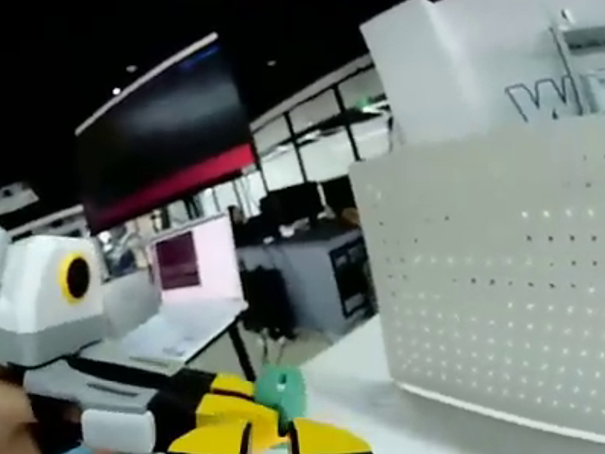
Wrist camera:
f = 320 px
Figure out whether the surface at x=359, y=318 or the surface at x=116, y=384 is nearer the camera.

the surface at x=116, y=384

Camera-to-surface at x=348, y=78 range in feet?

12.4 feet

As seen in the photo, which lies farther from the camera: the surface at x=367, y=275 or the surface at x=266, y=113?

the surface at x=266, y=113

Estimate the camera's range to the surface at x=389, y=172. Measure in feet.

1.3 feet

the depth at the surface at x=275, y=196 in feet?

10.1 feet

